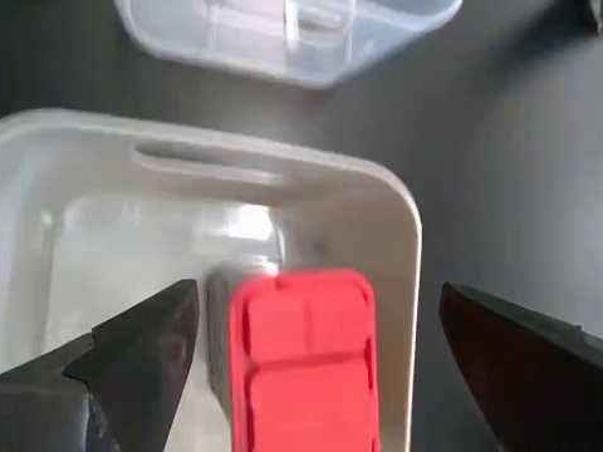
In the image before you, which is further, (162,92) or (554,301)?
(554,301)

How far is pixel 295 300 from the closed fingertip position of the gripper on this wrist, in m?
0.023

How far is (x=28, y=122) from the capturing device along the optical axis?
0.112 meters

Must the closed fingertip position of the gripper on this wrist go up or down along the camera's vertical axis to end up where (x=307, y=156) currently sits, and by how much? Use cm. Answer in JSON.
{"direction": "up", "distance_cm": 4.4}

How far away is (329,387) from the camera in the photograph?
0.421ft

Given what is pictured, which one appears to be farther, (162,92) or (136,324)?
(162,92)

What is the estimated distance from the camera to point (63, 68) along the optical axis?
7.40 inches

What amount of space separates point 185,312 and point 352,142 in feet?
0.554

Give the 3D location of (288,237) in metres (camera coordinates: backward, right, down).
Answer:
(-0.219, -0.007, 0.006)

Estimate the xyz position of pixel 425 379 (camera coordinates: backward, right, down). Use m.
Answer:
(-0.240, 0.073, 0.091)

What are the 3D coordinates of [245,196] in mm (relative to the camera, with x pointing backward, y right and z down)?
(-195, -27, -14)

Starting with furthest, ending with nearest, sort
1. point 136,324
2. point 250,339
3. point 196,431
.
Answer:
point 196,431, point 250,339, point 136,324

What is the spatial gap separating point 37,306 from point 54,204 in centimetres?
4.3

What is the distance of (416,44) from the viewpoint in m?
0.253

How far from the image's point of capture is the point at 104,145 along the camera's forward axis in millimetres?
133

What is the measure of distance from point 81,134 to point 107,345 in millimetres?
82

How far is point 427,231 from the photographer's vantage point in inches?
9.70

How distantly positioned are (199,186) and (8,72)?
0.101 metres

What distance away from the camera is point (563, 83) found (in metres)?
0.291

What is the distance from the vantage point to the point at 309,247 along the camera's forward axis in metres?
0.222

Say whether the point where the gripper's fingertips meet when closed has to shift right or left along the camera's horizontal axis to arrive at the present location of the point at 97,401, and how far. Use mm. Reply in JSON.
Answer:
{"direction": "left", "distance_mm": 37}

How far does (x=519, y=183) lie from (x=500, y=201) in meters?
0.020

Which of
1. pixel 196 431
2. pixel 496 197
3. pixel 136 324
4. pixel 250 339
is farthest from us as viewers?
pixel 496 197

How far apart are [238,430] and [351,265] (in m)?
0.089

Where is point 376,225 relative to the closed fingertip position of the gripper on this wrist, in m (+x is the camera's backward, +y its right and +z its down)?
(-0.057, 0.022, -0.020)

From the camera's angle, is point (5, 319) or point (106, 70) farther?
point (106, 70)

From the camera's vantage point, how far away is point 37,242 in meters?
0.160
